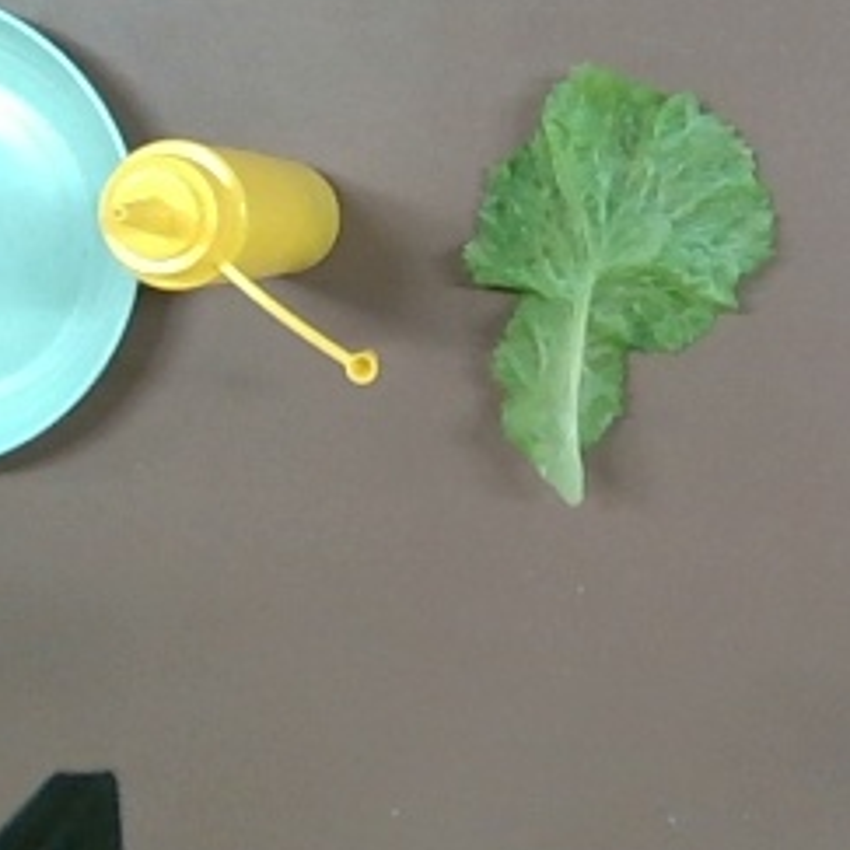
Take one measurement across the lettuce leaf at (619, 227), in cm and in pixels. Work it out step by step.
Real span ~ 14.1 cm
Edges: (497, 381), (711, 114)
Span in pixels = sqrt((711 - 497)**2 + (381 - 114)**2) = 342 px
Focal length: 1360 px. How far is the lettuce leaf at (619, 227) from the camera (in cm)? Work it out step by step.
Distance from the camera = focal length * real span / span in pixels = 1360 * 14.1 / 342 = 56.1 cm
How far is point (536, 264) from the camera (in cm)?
55.2
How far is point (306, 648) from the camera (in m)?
0.587
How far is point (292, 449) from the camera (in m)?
0.580
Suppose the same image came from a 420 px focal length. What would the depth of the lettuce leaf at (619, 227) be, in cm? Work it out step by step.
Distance from the camera = focal length * real span / span in pixels = 420 * 14.1 / 342 = 17.3 cm
